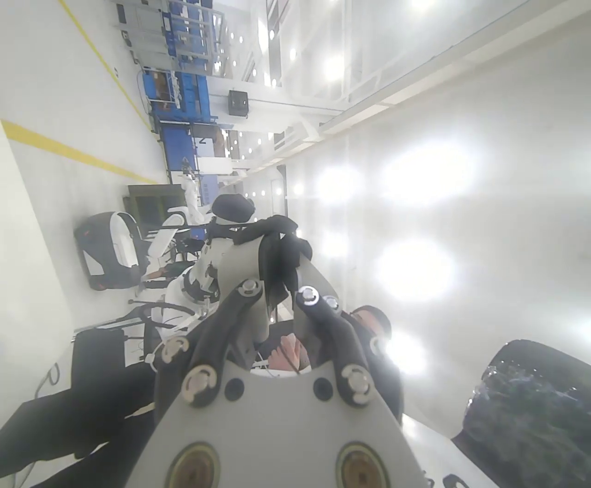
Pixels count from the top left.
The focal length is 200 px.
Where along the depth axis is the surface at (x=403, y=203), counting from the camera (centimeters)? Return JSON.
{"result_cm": 397.8}
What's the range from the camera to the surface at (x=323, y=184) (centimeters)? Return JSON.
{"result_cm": 584.8}
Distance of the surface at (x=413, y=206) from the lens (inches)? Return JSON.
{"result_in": 151.0}
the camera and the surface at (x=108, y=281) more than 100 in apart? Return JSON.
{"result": false}
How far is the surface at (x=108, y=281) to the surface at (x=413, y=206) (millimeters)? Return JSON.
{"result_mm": 4535}
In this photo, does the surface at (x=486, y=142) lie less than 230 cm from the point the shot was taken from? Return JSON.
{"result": false}
